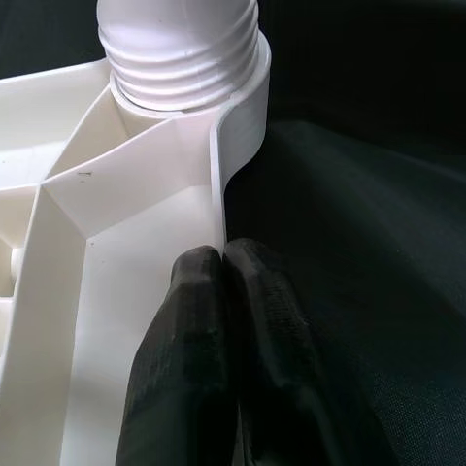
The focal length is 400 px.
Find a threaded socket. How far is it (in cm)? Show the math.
Position in the image: (177, 57)
Opposite edges: (107, 56), (253, 56)
Size in the image = 253 - 107 = 146 px
Real size ≈ 4.6 cm
Depth = focal length × real size / size in the image = 400 × 4.6 / 146 = 12.6 cm
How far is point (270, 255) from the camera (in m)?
0.09
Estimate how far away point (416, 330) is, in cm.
11.5
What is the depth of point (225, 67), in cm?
12.0
